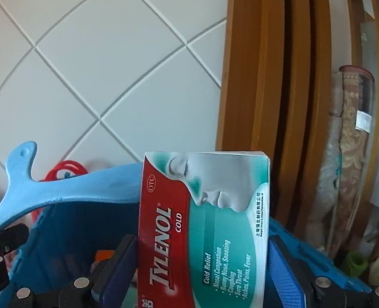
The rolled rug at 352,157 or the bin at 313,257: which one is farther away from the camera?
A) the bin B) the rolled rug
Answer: B
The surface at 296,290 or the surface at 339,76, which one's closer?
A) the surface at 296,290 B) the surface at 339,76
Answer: A
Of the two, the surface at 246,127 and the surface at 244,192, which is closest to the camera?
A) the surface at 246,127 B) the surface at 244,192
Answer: B
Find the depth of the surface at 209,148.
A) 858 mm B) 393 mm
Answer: A
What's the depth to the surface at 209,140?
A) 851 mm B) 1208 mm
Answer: A
